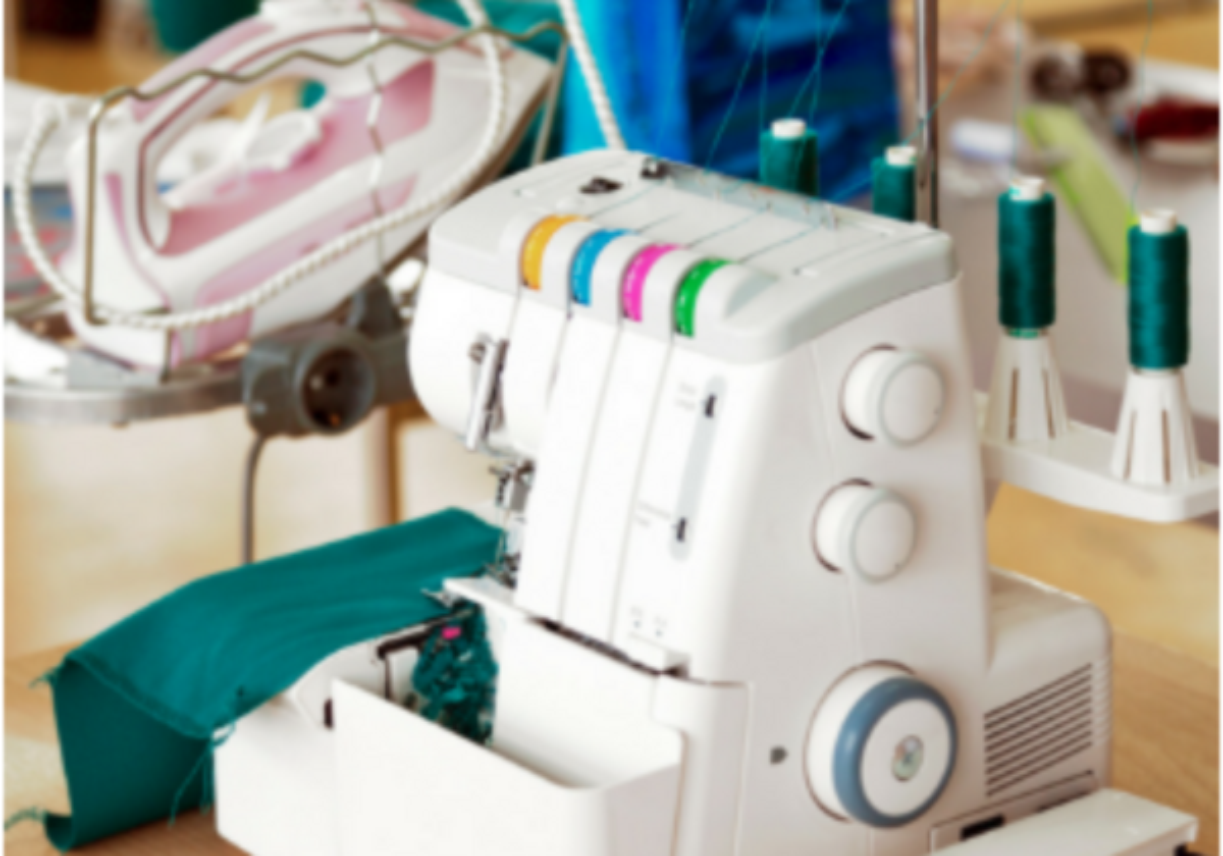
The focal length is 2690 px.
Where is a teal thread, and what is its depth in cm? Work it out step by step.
Position in the image: (1158, 298)
Edge pixels: (1158, 235), (1158, 369)
Size in the image = 369 - 235 = 134 px
Physical size: about 5.7 cm
Depth = focal length * physical size / size in the image = 2690 * 5.7 / 134 = 114.4 cm
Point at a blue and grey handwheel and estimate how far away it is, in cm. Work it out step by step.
Position in the image: (881, 746)
Edge pixels: (859, 820), (904, 671)
Size in the image = sqrt((904 - 859)^2 + (820 - 671)^2) = 156 px
Physical size: about 6.6 cm
Depth = focal length * physical size / size in the image = 2690 * 6.6 / 156 = 113.8 cm
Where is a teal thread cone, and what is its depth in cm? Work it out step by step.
Position in the image: (1028, 259)
Edge pixels: (1026, 180), (1028, 329)
Size in the image = sqrt((1028 - 1026)^2 + (329 - 180)^2) = 149 px
Physical size: about 6.5 cm
Depth = focal length * physical size / size in the image = 2690 * 6.5 / 149 = 117.3 cm
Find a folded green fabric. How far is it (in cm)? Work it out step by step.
Position in the image: (233, 661)
Edge pixels: (45, 820), (469, 514)
Size in the image = sqrt((469 - 45)^2 + (820 - 514)^2) = 523 px
Physical size: about 25.2 cm
Depth = focal length * physical size / size in the image = 2690 * 25.2 / 523 = 129.6 cm
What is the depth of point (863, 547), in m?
1.11
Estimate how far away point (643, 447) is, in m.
1.12
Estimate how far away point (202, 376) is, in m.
1.60
